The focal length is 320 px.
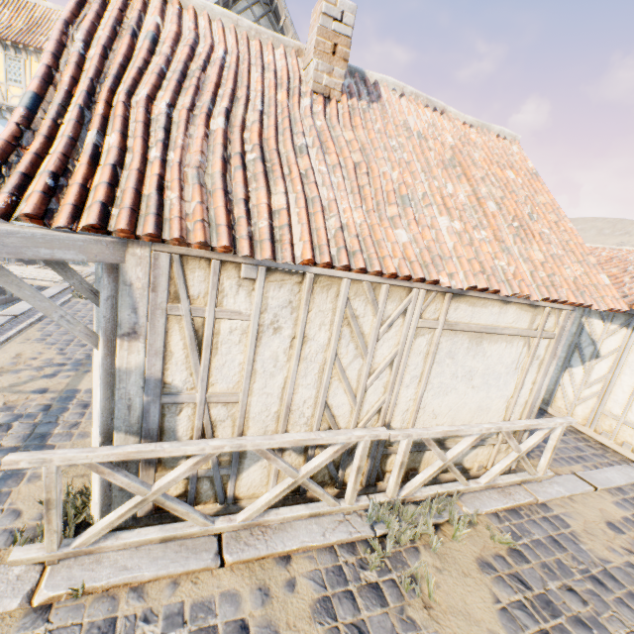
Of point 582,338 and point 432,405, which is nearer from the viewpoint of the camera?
point 432,405

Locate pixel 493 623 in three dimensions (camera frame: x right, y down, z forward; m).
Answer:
(1.68, 2.91, 3.01)

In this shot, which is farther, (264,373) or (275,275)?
(264,373)

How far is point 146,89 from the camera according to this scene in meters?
3.20

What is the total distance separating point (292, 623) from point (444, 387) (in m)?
2.97

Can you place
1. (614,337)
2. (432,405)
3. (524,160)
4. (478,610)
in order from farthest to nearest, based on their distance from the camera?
(614,337), (524,160), (432,405), (478,610)

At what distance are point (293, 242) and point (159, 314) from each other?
4.50 ft

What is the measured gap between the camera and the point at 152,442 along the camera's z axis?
10.0 feet

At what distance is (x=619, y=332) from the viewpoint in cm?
688

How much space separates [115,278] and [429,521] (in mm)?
4258

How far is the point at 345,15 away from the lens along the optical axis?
4395 millimetres

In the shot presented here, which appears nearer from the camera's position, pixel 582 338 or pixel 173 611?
pixel 173 611

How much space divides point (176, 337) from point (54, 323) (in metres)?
7.15

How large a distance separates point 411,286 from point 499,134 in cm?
542

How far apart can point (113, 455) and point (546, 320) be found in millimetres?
5402

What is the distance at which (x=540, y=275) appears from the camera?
443 cm

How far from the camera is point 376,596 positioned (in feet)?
10.0

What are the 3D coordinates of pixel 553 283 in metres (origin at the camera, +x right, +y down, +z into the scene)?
(3.31, -0.47, 4.45)

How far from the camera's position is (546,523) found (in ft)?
14.4

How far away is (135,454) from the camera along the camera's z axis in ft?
8.93

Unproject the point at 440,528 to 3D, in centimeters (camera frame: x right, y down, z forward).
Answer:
(154, 265, 397)

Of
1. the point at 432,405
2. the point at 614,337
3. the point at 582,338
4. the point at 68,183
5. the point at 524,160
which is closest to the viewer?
the point at 68,183

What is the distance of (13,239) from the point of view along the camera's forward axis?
79.9 inches
